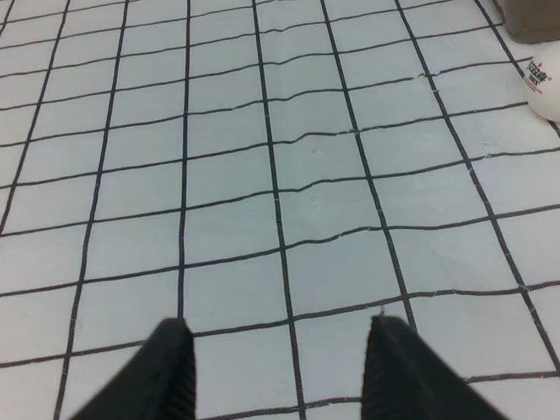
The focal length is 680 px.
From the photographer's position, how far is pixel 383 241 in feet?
1.03

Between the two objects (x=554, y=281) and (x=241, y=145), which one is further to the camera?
(x=241, y=145)

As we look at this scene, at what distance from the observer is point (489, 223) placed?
1.023 ft

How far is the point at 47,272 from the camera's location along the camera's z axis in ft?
1.08

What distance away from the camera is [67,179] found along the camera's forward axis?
379mm

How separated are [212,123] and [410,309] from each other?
0.17m

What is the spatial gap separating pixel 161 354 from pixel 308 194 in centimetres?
24.6

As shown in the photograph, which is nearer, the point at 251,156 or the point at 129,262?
the point at 129,262

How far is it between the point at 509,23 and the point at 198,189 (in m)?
0.21

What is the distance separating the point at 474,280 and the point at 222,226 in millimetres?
120

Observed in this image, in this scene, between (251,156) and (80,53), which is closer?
(251,156)

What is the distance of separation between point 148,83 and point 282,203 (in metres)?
0.15

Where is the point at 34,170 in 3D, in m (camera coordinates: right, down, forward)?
(-0.141, -0.023, 0.390)

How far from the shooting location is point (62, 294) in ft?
1.05

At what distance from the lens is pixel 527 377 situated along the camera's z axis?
0.26 meters

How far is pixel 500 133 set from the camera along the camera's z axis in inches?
13.95

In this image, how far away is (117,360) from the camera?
0.29 meters

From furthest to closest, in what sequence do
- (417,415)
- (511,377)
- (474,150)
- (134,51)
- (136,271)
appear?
(134,51) > (474,150) > (136,271) > (511,377) > (417,415)

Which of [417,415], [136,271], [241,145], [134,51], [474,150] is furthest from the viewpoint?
[134,51]

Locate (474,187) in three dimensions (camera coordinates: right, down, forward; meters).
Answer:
(0.093, -0.011, 0.329)

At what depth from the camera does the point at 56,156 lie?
1.302 feet

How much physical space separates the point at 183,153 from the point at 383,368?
11.49 inches

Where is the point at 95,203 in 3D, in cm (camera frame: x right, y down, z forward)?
(-9.8, -0.3, 36.1)
